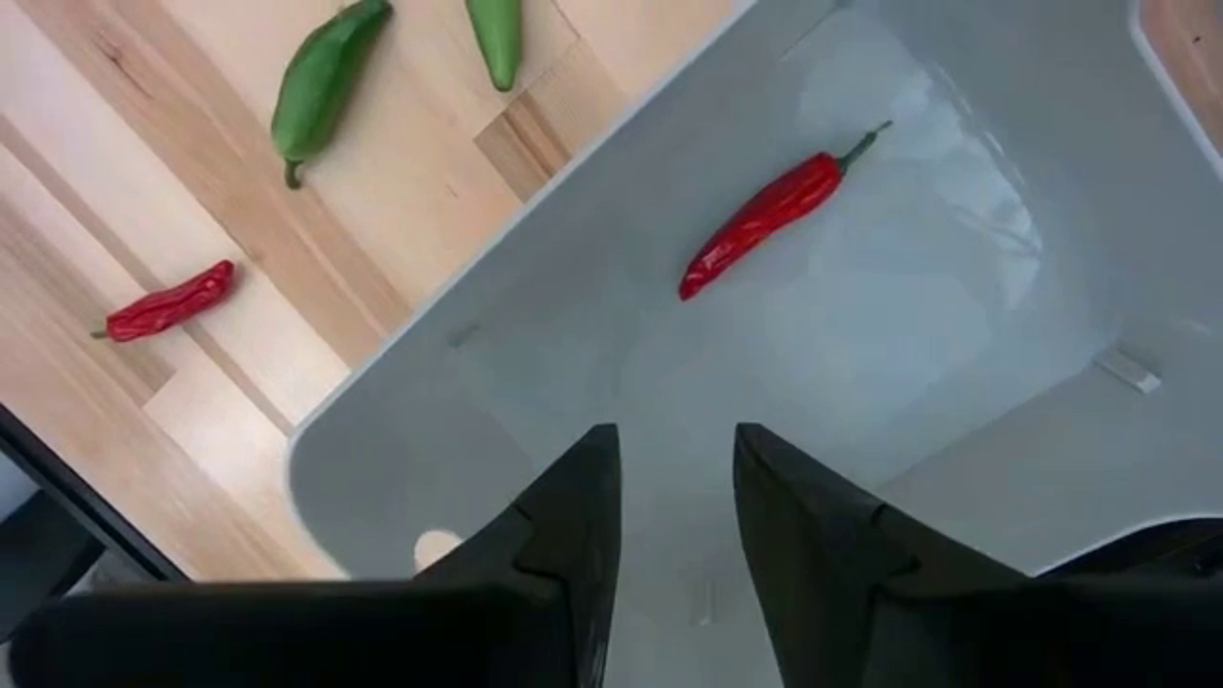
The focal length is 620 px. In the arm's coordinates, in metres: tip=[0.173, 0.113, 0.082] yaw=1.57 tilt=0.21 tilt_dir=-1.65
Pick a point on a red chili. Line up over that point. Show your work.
Red chili: pixel (799, 190)
Where the gripper would land: (713, 319)
Gap right in the image ≈ 0.021 m
Gap up in the image ≈ 0.039 m
Image right, in the arm's axes = (cos(yaw), sin(yaw)) = (cos(1.57), sin(1.57)) = (0.001, 1.000)
Image up, in the arm's axes = (-sin(yaw), cos(yaw)) = (-1.000, 0.001)
Move = gap right × image right + gap up × image up = 0.021 × (0.001, 1.000) + 0.039 × (-1.000, 0.001) = (-0.039, 0.021) m
Target = tip + move = (0.173, 0.113) + (-0.039, 0.021) = (0.134, 0.134) m
Length of the move = √((-0.039)² + 0.021²) = 0.044 m
Lined up before the move (within 0.02 m)? 0.044 ≥ 0.02, so no
